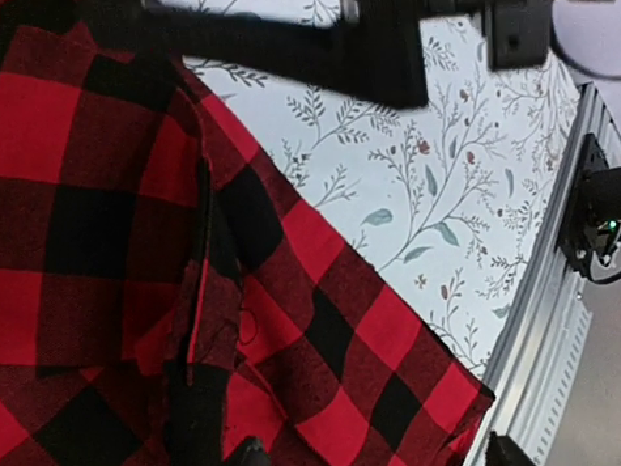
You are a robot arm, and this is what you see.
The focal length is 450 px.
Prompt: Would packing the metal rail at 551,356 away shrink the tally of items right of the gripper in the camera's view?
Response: yes

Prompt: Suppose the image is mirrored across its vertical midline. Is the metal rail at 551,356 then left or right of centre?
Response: left

